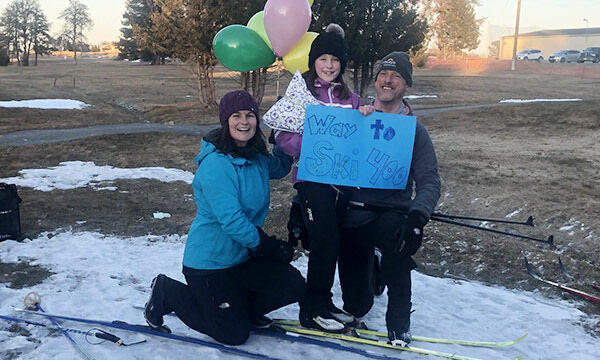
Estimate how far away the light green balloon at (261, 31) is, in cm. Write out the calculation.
Opposite edges: (262, 10), (270, 49)
Physical size ~ 34.0 cm
Size in the image = sqrt((270 - 262)**2 + (49 - 10)**2) = 40 px
Focal length ~ 520 px
Distance from the camera = focal length * physical size / size in the image = 520 * 34.0 / 40 = 442.0 cm
